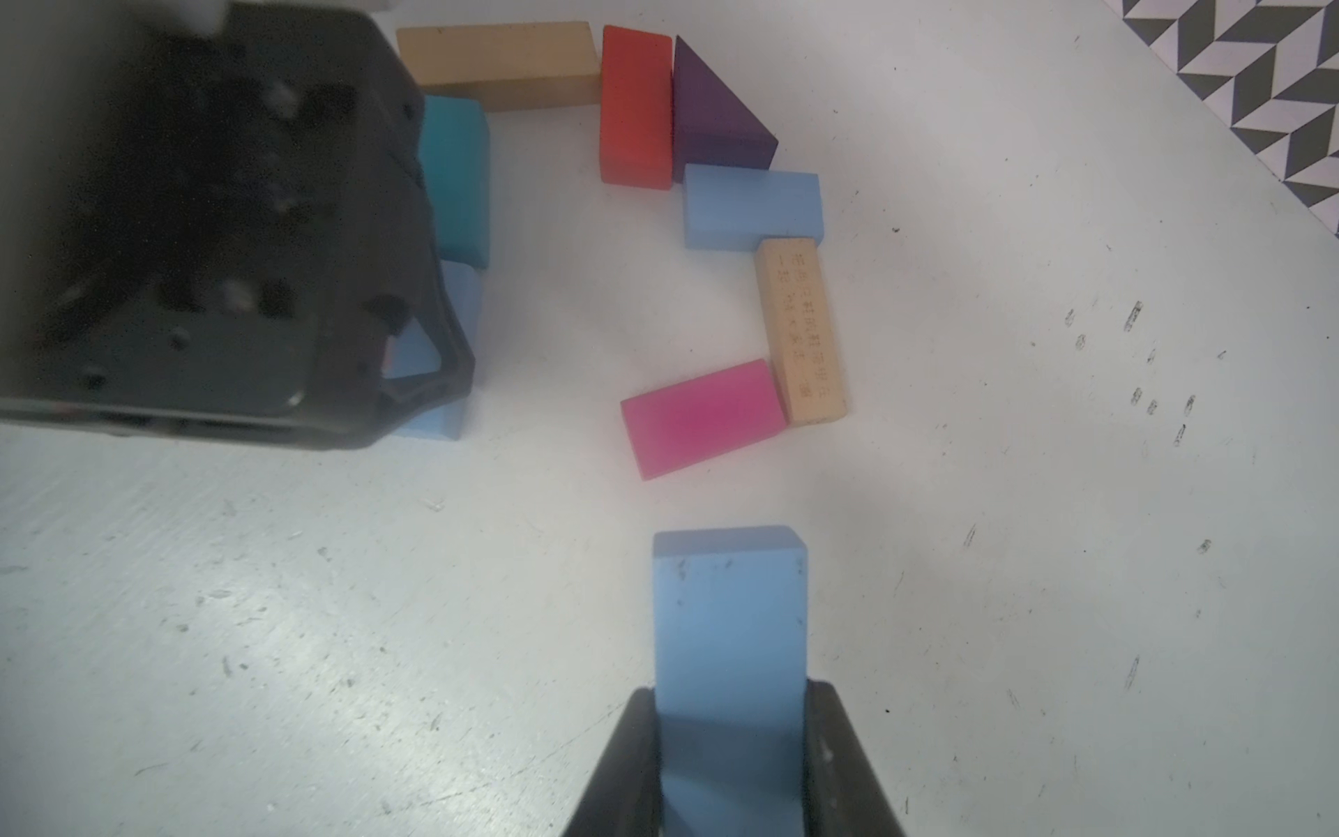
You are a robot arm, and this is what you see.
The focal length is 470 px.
The way the light blue block at (741, 204) must go, vertically in the frame, to land at the magenta block at (713, 413) is down.
In this shot, the vertical image direction of the purple triangle with respect to the magenta block at (713, 413) is up.
